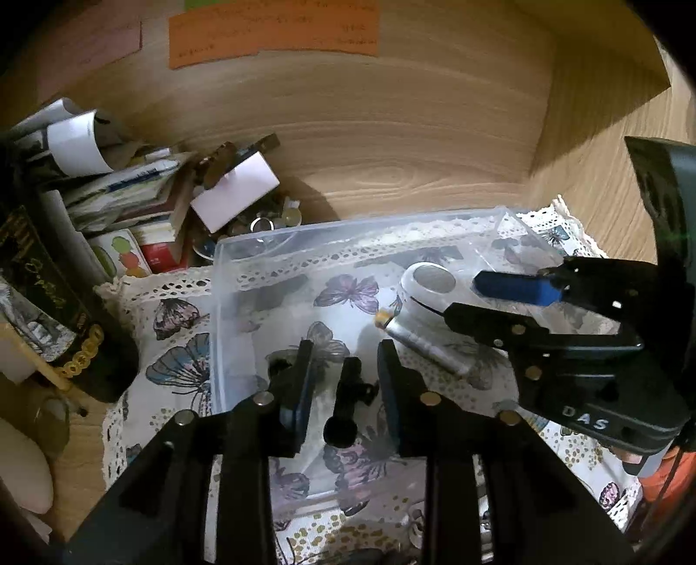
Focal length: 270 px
Quick one: the spot at (461, 417) or the spot at (490, 291), which is farther out from the camera?
1: the spot at (461, 417)
2: the spot at (490, 291)
Answer: 2
Measure the spot at (565, 235) to the spot at (461, 417), straight line.
1: 0.420 metres
2: 1.745 metres
3: 0.856 metres
Answer: 1
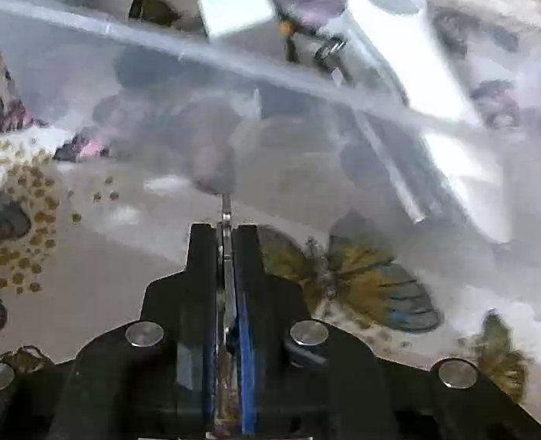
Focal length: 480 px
Quick one: the spot at (283, 307) or the spot at (391, 253), which is farther out from the camera?
1: the spot at (391, 253)
2: the spot at (283, 307)
Answer: 1
Measure the spot at (294, 402) to the spot at (208, 297), straight line.
1: 0.029 metres
2: 0.014 metres
3: 0.061 metres
Answer: 1
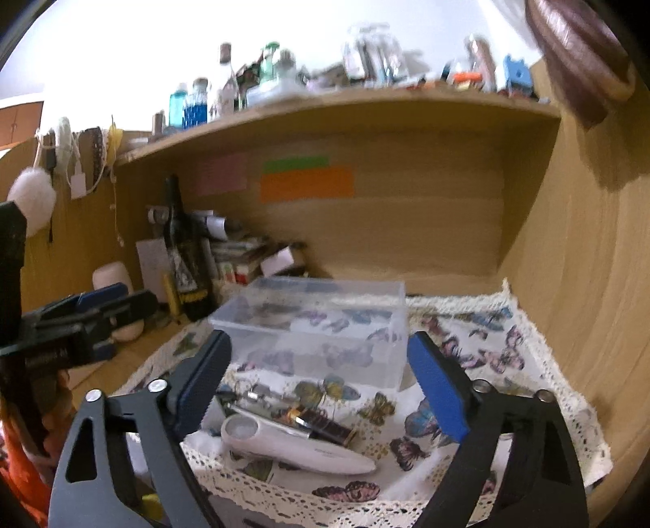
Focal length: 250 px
Quick one: the spot at (394, 356) or the spot at (148, 102), which is farther out from the camera?
1: the spot at (148, 102)
2: the spot at (394, 356)
Answer: 1
Measure the spot at (216, 284) to the spot at (148, 102), straight line.
1: 0.684 metres
2: 0.440 metres
3: 0.283 metres
4: 0.182 metres
Answer: 1
